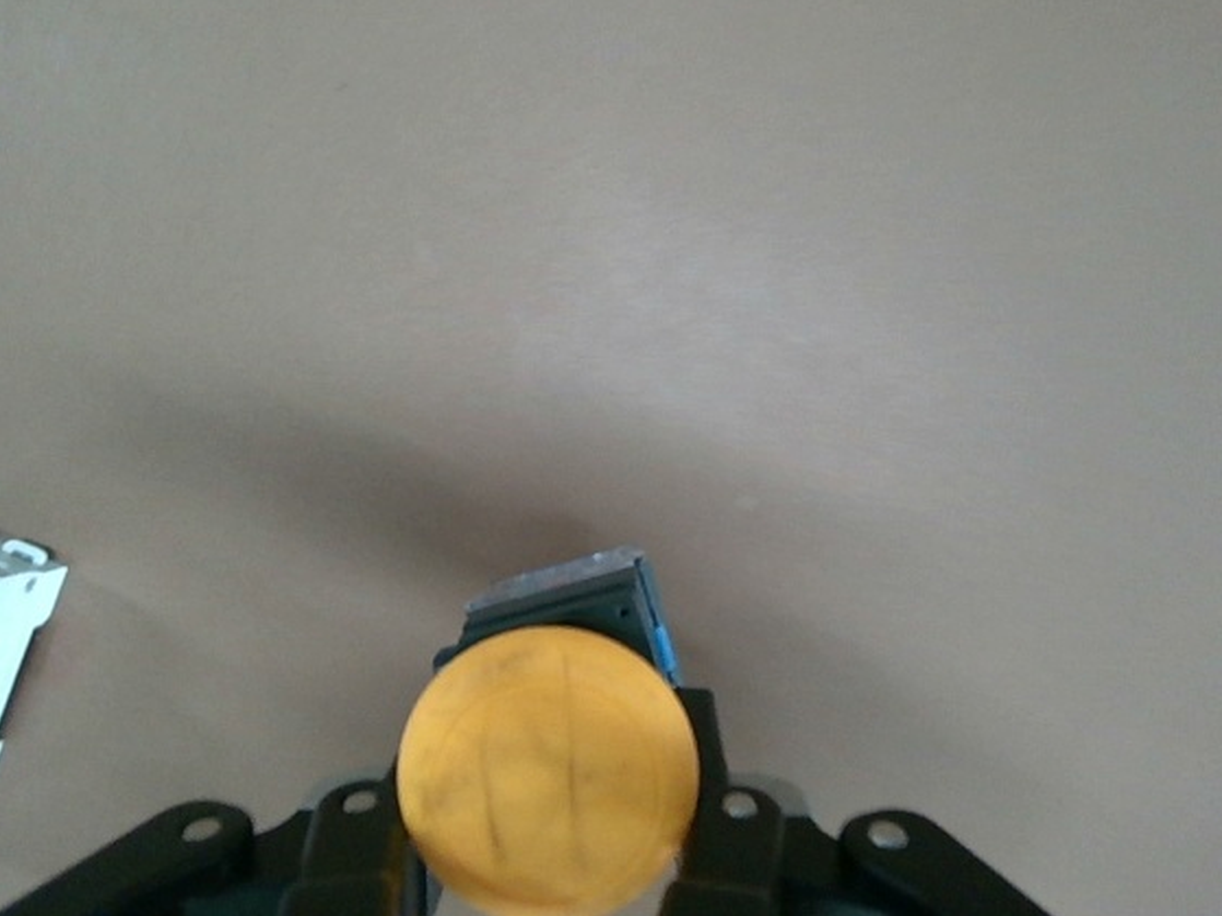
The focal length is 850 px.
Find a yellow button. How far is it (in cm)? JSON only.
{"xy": [547, 746], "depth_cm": 11.3}
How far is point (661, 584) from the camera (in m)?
0.229
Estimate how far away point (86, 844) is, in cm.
23.2
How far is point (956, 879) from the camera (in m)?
0.099
